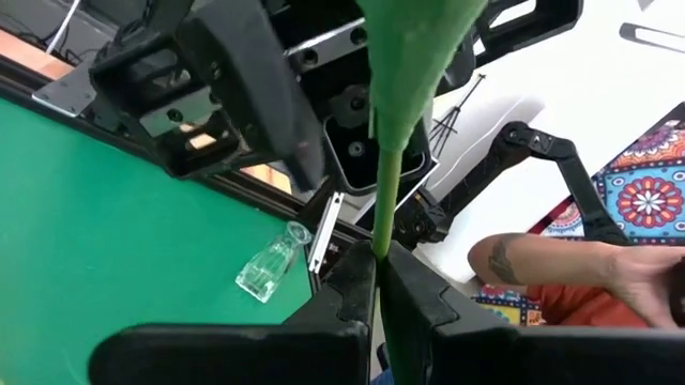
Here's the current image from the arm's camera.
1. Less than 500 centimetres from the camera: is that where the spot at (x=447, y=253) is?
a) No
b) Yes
b)
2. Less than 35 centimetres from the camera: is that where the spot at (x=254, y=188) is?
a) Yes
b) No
b)
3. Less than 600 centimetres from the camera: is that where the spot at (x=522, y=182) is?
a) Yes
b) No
a)
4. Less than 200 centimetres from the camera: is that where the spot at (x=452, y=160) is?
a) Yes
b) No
b)
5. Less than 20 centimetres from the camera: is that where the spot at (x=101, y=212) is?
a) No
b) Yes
a)
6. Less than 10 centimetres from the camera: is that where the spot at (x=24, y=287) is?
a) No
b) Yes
a)
